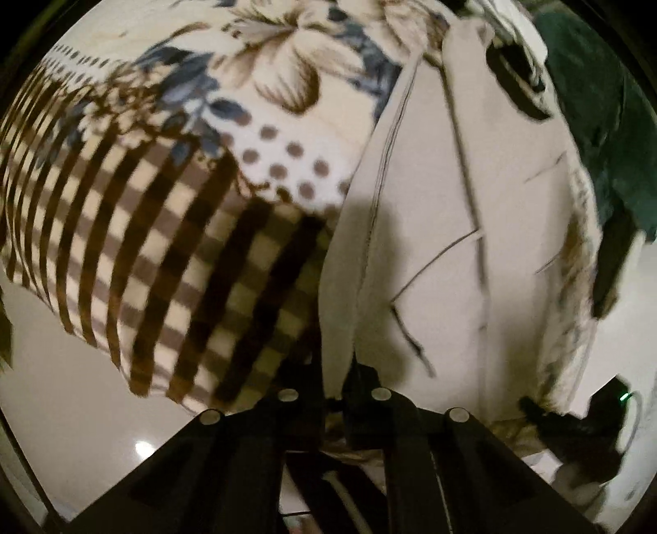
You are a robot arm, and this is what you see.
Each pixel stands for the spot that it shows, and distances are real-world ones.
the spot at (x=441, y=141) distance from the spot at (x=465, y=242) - 2.9 in
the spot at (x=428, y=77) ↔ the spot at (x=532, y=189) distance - 5.2 in
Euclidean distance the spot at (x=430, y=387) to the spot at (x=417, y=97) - 8.3 in
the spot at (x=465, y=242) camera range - 6.2 in
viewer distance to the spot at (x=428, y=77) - 5.7 in
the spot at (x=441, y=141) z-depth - 5.9 in
